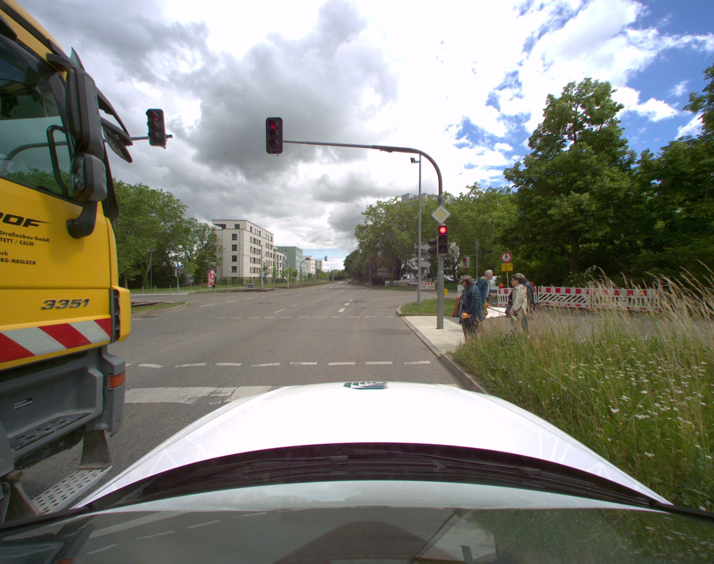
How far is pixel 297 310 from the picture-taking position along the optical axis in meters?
13.6

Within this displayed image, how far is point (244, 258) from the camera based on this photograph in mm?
72427

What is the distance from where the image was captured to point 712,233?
34.7ft

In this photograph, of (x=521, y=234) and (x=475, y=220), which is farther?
(x=475, y=220)

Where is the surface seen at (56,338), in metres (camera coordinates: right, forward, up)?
(-1.69, 1.47, -0.31)

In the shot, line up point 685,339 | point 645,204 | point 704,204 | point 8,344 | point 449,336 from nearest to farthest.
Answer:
point 8,344 → point 685,339 → point 449,336 → point 704,204 → point 645,204

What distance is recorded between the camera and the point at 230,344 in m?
6.61

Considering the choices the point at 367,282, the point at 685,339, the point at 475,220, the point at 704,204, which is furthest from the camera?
the point at 367,282

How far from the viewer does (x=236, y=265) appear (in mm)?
71533

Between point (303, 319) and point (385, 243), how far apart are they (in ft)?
120

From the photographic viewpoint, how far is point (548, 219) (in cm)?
1404

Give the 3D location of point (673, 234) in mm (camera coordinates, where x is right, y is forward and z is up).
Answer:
(13448, 11533, 1946)

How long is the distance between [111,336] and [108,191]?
95cm

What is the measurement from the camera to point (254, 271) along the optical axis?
7999 centimetres

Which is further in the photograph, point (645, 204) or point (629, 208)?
point (645, 204)

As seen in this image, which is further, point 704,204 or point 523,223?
point 523,223

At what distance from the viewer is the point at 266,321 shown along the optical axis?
10159 mm

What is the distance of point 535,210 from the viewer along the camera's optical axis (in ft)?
46.6

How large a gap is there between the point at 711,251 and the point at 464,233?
2466cm

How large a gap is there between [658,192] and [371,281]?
41.8 m

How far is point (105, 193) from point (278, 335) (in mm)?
6353

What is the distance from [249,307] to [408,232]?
107ft

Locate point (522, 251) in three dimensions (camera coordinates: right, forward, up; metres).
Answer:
(12.07, 20.08, 2.16)
